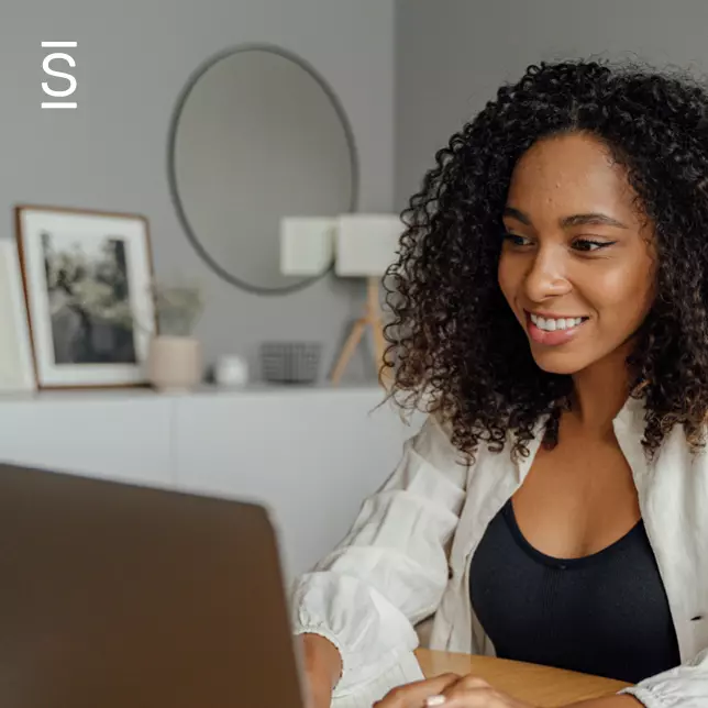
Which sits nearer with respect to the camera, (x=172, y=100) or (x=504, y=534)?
(x=504, y=534)

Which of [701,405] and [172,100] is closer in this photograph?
[701,405]

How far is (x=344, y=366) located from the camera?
3.91 m

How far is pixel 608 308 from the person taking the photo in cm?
126

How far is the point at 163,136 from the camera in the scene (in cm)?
354

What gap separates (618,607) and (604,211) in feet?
1.62

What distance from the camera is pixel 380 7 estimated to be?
413 cm

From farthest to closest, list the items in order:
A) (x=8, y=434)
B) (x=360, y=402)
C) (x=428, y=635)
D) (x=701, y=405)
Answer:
(x=360, y=402) > (x=8, y=434) > (x=428, y=635) > (x=701, y=405)

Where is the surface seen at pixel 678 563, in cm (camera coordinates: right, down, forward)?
(40, 26, 127)

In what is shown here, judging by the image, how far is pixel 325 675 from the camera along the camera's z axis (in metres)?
1.17

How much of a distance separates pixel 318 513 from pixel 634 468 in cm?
207

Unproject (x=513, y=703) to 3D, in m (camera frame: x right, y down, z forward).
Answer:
(0.16, 0.35, 1.02)

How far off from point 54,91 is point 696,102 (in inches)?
97.1

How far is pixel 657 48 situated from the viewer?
3029 millimetres

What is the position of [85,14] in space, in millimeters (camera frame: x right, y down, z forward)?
(-877, -1106, 3346)

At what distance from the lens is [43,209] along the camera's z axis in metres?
3.21

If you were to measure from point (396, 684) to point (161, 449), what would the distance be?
6.27 feet

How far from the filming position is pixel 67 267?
321cm

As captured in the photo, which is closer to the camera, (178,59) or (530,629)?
(530,629)

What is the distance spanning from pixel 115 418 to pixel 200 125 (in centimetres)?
119

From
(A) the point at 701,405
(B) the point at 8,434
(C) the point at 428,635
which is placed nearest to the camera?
(A) the point at 701,405

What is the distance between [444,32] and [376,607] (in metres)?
2.99

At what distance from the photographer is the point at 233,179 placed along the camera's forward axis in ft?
12.2
